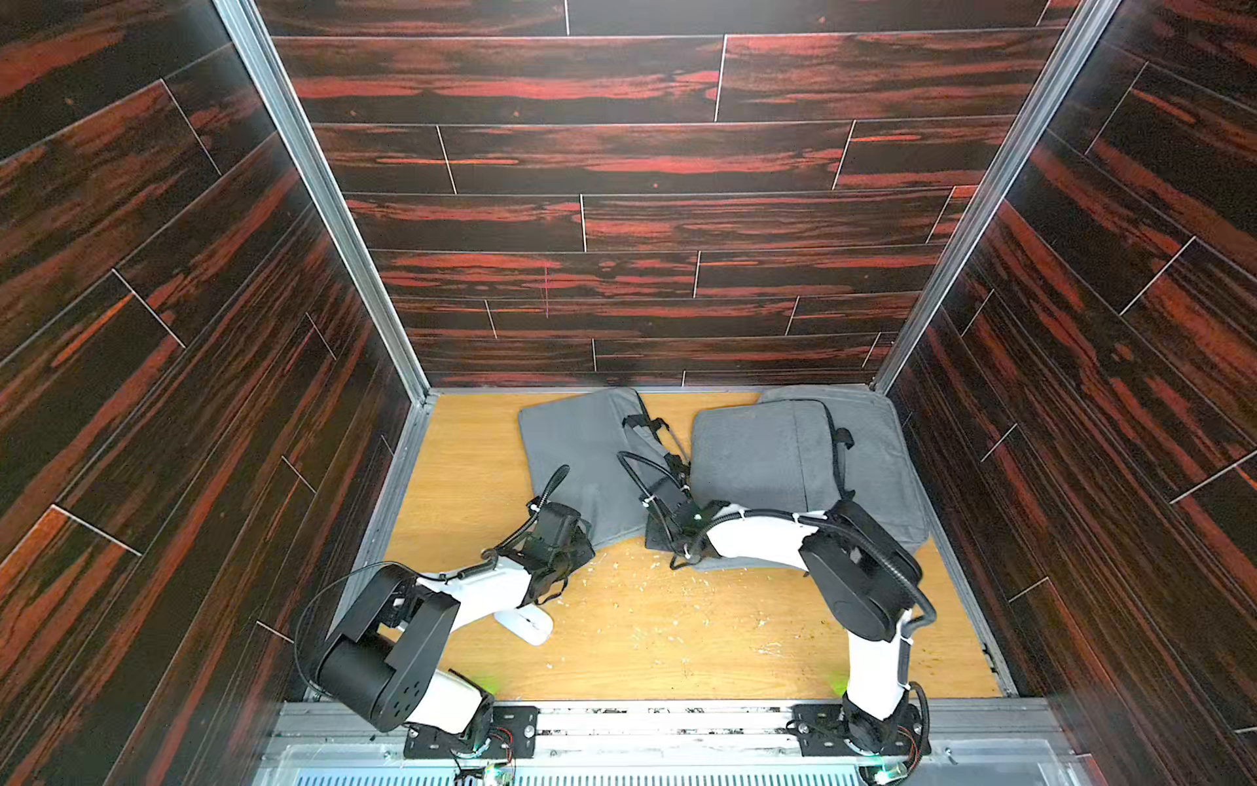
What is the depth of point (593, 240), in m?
0.921
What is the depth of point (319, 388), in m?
0.861
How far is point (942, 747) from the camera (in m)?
0.735
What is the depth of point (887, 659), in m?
0.552
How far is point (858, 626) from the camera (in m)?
0.515
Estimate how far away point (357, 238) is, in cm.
93.2
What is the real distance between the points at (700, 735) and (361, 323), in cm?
100.8
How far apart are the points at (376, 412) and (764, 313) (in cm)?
87.9
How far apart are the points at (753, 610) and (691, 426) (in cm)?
43.3
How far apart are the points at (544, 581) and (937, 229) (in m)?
0.973
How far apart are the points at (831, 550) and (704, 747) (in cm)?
43.5
